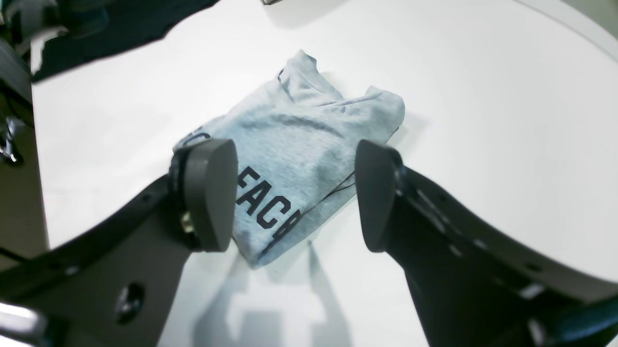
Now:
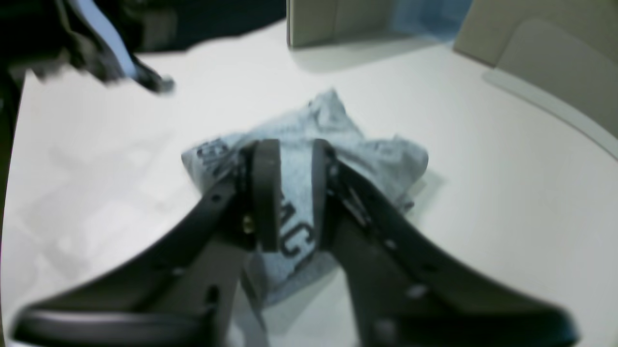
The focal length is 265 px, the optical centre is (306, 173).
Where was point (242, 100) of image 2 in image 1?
[224, 75]
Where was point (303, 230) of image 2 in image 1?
[278, 203]
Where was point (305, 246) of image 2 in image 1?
[281, 216]
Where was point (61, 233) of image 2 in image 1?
hidden
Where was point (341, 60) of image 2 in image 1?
[319, 4]
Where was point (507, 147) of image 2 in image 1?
[502, 73]
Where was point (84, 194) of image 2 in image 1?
[110, 192]
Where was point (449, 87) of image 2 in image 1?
[441, 10]
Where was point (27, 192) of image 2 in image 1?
[68, 197]
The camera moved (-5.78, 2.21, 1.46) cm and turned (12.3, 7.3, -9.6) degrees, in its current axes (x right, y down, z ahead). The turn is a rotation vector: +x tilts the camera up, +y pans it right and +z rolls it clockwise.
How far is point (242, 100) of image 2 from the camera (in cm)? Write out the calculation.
Match in image 1: (224, 75)
Lens distortion: small
With the camera's turn undone = (224, 75) rotated by (-12.3, -7.3, 9.6) degrees = (204, 118)
Parallax in x = 204 - 242 = -38 px
Pixels from centre = 204 - 306 = -102 px
Depth = (focal length * move right - pixels from centre * move ahead) / parallax = (265 * (-5.78) - (-102) * 1.46) / (-38) = (-1531.7 - (-148.92)) / (-38) = -1382.78 / (-38) = 36.4 cm
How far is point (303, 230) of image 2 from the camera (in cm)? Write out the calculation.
Match in image 1: (278, 203)
Lens distortion: small
With the camera's turn undone = (278, 203) rotated by (-12.3, -7.3, 9.6) degrees = (231, 256)
Parallax in x = 231 - 303 = -72 px
Pixels from centre = 231 - 306 = -75 px
Depth = (focal length * move right - pixels from centre * move ahead) / parallax = (265 * (-5.78) - (-75) * 1.46) / (-72) = (-1531.7 - (-109.5)) / (-72) = -1422.2 / (-72) = 19.8 cm
